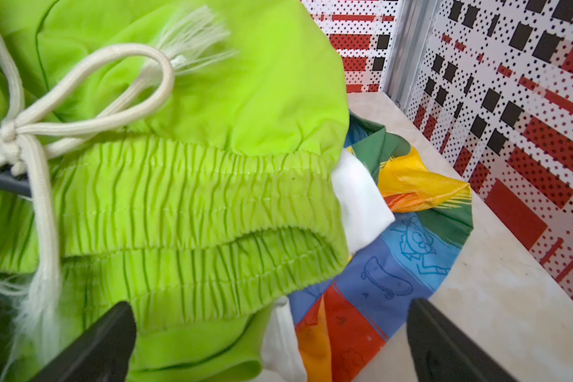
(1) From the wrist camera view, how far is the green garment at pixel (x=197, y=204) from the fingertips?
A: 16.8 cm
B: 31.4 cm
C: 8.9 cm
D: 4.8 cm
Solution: D
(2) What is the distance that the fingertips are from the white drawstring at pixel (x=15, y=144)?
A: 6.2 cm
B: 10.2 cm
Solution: B
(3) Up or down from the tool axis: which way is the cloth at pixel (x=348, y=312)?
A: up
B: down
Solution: B
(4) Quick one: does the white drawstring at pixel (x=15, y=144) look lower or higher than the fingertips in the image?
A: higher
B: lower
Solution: A
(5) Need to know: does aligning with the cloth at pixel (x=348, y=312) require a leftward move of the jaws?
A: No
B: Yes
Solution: A
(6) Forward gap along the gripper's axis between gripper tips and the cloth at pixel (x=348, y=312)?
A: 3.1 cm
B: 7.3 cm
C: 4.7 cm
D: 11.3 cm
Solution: B
